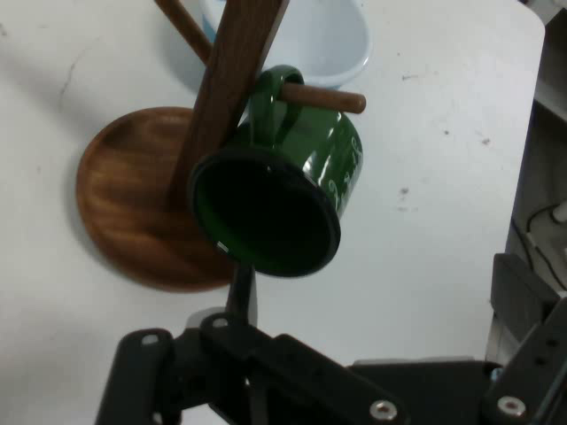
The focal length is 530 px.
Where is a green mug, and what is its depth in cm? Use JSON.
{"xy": [268, 195], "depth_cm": 34.2}
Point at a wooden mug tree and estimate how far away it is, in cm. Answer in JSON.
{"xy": [136, 166], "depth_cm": 37.3}
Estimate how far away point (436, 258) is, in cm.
45.3
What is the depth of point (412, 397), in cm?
10.5
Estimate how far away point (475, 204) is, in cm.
50.2
